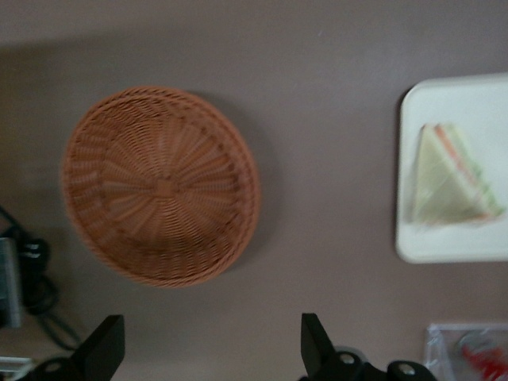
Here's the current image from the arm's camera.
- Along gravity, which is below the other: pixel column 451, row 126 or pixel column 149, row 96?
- pixel column 451, row 126
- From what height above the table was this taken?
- 0.470 meters
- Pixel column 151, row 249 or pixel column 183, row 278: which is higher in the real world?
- pixel column 183, row 278
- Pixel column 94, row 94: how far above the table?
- 0.000 meters
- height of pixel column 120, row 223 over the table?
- 0.019 meters
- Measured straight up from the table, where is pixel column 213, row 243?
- 0.024 meters
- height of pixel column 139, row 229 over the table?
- 0.015 meters
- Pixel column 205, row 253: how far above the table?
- 0.030 meters
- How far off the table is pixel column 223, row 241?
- 0.030 meters
